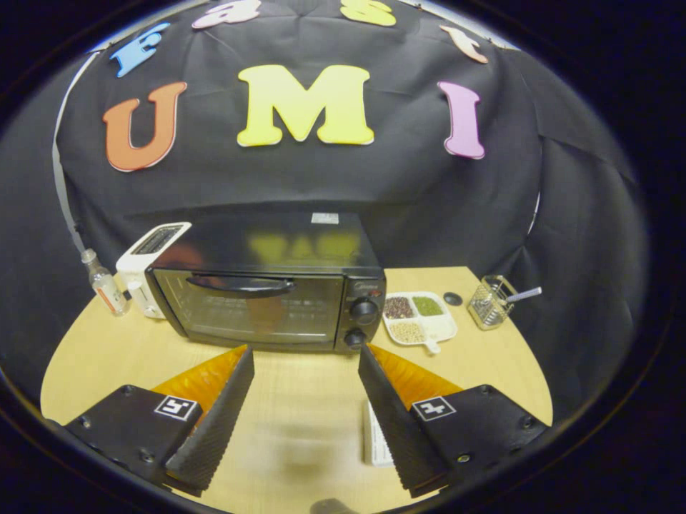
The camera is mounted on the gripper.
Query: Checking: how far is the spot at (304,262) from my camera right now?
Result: The spot at (304,262) sits about 286 millimeters away.
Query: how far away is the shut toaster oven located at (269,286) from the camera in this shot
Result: Estimated at 256 millimeters.
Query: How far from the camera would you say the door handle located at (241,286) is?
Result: 248 millimeters.
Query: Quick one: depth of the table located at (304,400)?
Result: The camera is 277 millimeters from the table located at (304,400).
